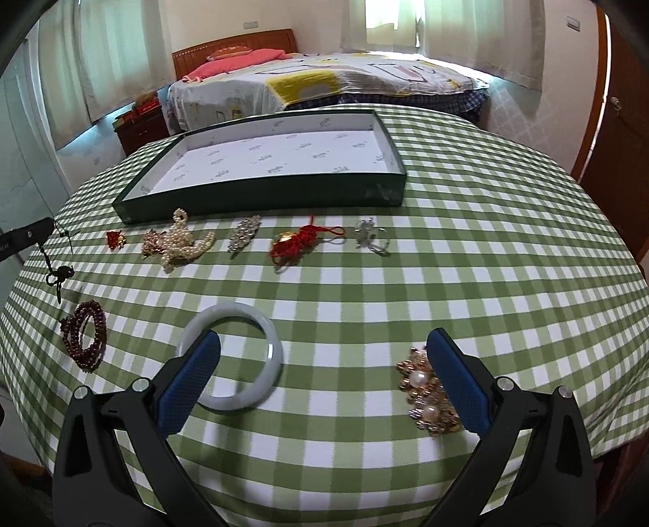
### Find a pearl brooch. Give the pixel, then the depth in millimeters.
<429, 393>, 108 millimetres

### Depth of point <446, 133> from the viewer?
The camera is 353 millimetres from point <446, 133>.

